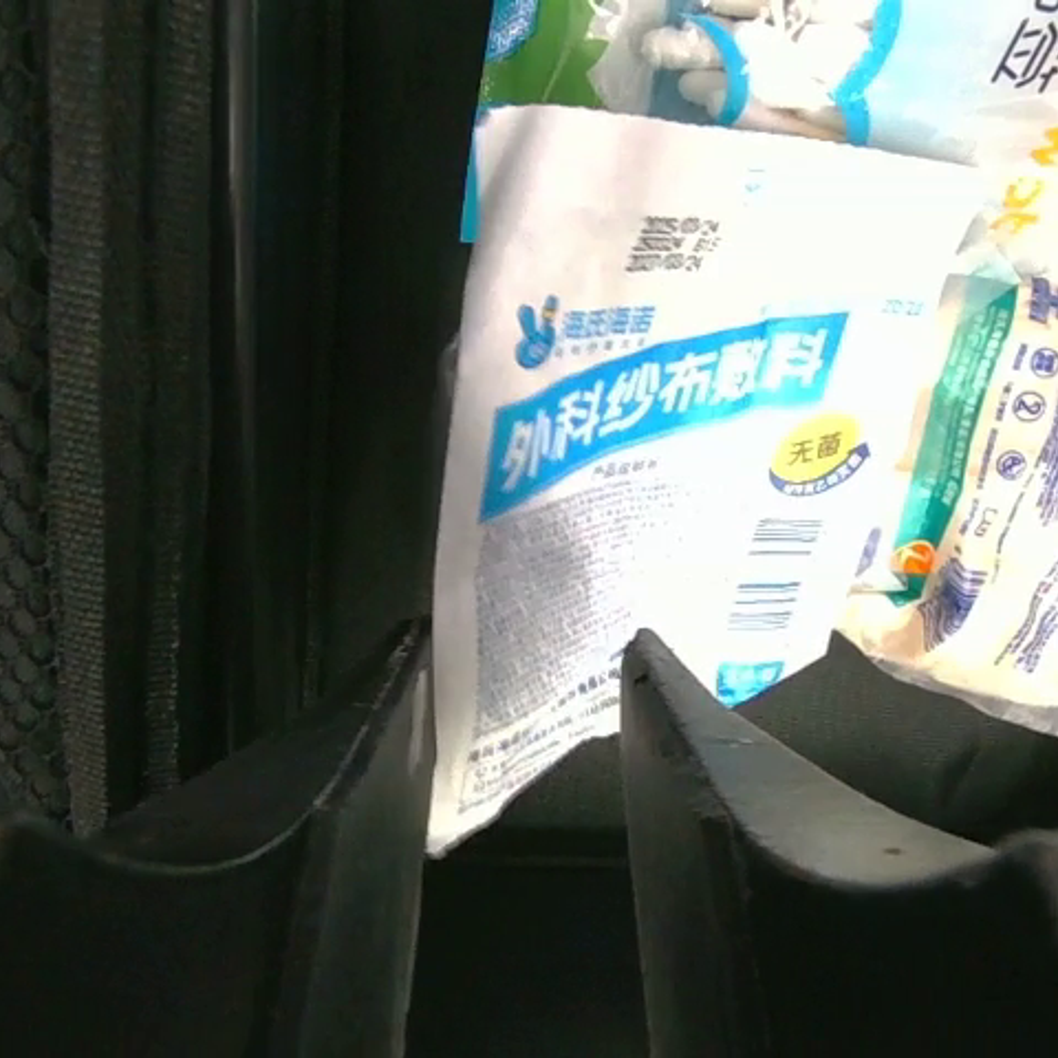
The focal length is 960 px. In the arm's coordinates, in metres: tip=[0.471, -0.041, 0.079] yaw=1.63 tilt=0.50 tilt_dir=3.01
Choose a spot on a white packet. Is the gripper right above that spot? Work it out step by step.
White packet: pixel (710, 265)
Spot straight below the gripper: (522, 652)
Error right in the picture ≈ 0.027 m
Error up in the picture ≈ 0.059 m
Picture right, in the arm's axes = (cos(yaw), sin(yaw)) = (cos(1.63), sin(1.63)) = (-0.059, 0.998)
Picture up, in the arm's axes = (-sin(yaw), cos(yaw)) = (-0.998, -0.059)
Move = error right × picture right + error up × picture up = 0.027 × (-0.059, 0.998) + 0.059 × (-0.998, -0.059) = (-0.060, 0.023) m
New position = tip + move = (0.471, -0.041) + (-0.060, 0.023) = (0.411, -0.018) m
Length of the move = √((-0.060)² + 0.023²) = 0.064 m
Lined up (within 0.02 m)? 0.064 ≥ 0.02, so no
